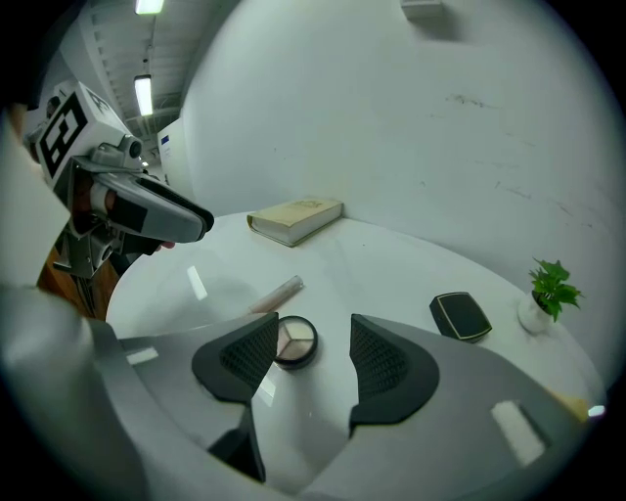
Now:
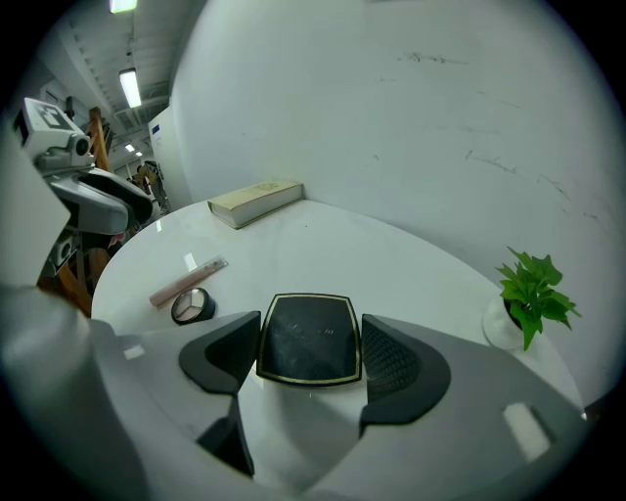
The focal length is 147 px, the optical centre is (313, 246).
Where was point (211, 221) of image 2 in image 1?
[251, 237]
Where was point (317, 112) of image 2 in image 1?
[365, 136]
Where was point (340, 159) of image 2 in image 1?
[387, 183]
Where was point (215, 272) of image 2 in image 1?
[294, 295]
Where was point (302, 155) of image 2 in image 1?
[345, 175]
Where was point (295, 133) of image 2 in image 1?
[339, 154]
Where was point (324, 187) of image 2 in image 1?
[367, 207]
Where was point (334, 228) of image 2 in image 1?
[389, 247]
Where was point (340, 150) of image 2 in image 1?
[388, 174]
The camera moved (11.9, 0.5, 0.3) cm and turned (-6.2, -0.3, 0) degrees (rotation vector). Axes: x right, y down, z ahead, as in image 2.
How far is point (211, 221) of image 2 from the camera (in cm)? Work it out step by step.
Match in image 1: (251, 237)
Lens distortion: too large to triangulate
Depth by eye ≈ 33.5 cm
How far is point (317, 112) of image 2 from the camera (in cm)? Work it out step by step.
Match in image 1: (365, 136)
Lens distortion: too large to triangulate
Depth by eye ≈ 26.4 cm
